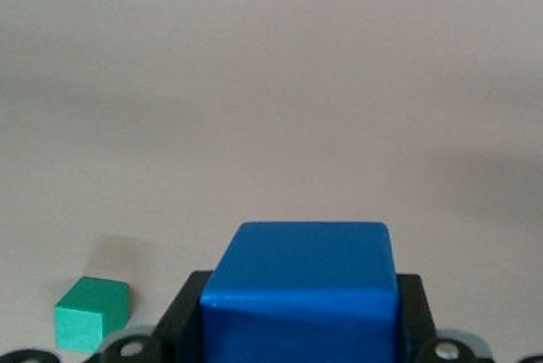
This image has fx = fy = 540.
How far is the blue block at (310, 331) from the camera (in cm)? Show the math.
True span ≈ 4.6 cm
Edge pixels: (205, 331), (395, 331)
Apparent span = 395 − 205 = 190 px
Depth = focal length × true span / apparent span = 540 × 4.6 / 190 = 13.1 cm
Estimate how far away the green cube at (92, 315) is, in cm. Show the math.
True span ≈ 6.6 cm
Edge pixels: (55, 315), (128, 315)
Apparent span = 128 − 55 = 73 px
Depth = focal length × true span / apparent span = 540 × 6.6 / 73 = 48.8 cm
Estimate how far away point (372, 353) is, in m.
0.129
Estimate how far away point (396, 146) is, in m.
0.479
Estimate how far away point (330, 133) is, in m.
0.481
